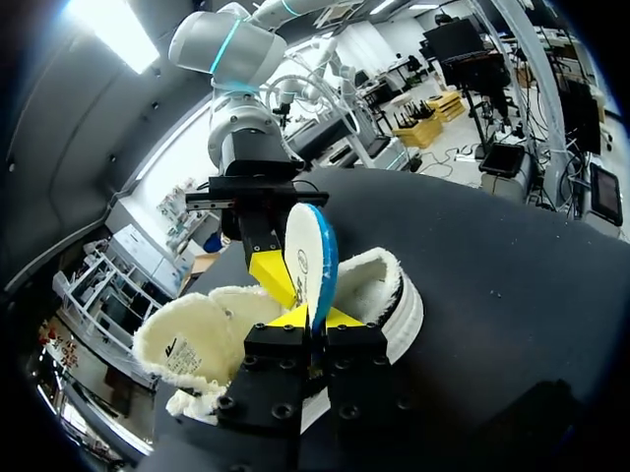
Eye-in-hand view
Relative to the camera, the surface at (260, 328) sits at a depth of 8 centimetres.
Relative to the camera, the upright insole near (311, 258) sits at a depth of 10 centimetres.
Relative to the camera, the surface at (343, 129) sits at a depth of 121 centimetres.
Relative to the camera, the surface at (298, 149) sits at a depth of 114 centimetres.
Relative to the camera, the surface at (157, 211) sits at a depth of 380 centimetres.
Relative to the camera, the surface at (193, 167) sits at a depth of 392 centimetres.
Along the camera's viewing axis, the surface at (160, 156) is 349 centimetres out.
